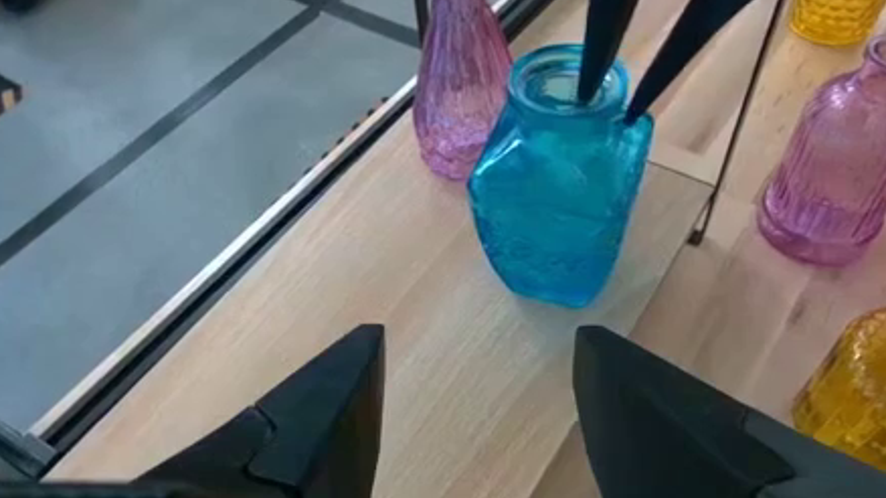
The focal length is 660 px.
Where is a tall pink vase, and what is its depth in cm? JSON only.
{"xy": [458, 43], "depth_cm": 33.9}
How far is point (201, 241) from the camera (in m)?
1.599
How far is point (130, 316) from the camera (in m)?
1.487
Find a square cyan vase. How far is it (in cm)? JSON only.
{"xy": [563, 175], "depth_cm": 25.5}
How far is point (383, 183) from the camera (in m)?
0.404
